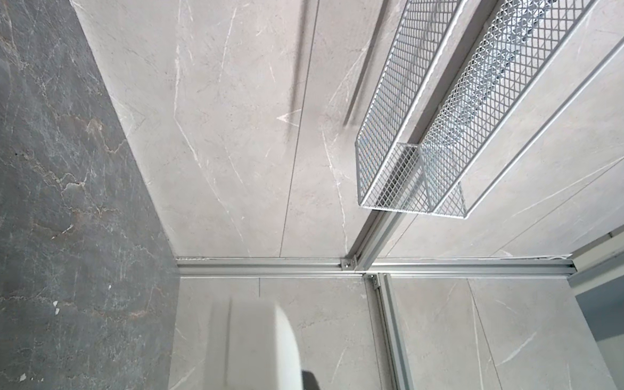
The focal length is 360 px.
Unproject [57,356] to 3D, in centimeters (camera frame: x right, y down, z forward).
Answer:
(-20.9, 12.4, 26.6)

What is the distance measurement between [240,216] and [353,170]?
0.232 meters

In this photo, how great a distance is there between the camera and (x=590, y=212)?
2.553 ft

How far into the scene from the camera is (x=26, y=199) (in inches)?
8.81

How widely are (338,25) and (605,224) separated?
29.95 inches

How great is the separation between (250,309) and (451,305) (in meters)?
0.922

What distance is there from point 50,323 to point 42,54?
7.60 inches

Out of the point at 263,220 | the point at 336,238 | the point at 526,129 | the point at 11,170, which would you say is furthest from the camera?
the point at 336,238

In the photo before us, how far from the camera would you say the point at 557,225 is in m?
0.817

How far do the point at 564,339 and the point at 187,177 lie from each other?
90.9 centimetres

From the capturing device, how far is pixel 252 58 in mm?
394

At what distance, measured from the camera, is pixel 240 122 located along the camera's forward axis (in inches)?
18.50

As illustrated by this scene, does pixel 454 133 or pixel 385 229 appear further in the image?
pixel 385 229

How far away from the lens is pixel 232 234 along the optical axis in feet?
2.388

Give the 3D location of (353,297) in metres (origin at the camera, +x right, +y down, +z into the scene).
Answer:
(0.090, 0.226, 0.866)

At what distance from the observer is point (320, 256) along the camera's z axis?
86.0 cm

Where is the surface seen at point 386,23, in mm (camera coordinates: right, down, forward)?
(73, -166, 383)

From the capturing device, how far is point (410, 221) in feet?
2.439

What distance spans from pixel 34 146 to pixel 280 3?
24.9 cm

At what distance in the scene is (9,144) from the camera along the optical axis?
8.12 inches

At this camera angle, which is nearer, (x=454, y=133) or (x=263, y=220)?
(x=454, y=133)

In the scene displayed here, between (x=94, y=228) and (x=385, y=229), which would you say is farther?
(x=385, y=229)

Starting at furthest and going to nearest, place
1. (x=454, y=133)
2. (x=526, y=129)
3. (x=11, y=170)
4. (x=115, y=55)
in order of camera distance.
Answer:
1. (x=526, y=129)
2. (x=454, y=133)
3. (x=115, y=55)
4. (x=11, y=170)
